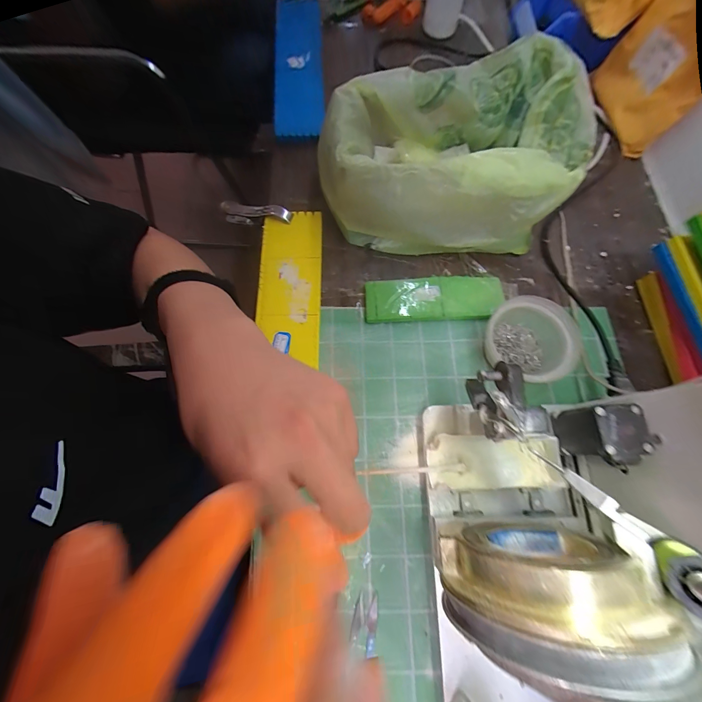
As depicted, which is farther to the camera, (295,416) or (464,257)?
(464,257)

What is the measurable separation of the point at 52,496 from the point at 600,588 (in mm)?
302

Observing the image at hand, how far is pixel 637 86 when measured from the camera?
0.454 m

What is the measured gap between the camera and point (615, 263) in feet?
1.380

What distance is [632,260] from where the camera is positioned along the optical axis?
0.424m

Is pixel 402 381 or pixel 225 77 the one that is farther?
pixel 225 77

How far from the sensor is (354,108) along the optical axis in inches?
14.53

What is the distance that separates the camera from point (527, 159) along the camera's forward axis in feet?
1.078

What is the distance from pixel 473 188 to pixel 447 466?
305mm

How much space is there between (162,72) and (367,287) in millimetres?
633

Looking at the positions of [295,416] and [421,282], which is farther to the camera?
[421,282]

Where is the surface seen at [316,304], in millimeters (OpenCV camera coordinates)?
(-44, -61, 388)

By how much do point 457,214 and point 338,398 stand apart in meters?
0.303

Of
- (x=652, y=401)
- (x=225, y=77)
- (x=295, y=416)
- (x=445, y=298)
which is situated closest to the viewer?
(x=295, y=416)

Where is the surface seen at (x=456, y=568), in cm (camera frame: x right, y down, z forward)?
(6.8, 14.0, 19.3)

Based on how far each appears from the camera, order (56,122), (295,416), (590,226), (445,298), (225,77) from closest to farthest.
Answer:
(295,416) < (445,298) < (590,226) < (225,77) < (56,122)

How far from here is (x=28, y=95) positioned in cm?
63.7

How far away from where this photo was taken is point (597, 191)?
453 mm

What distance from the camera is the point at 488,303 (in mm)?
382

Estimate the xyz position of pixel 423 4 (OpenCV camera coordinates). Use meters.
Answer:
(0.138, -0.658, 0.567)

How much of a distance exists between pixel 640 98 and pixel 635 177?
113 mm

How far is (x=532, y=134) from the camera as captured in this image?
1.186ft

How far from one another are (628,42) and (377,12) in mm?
424
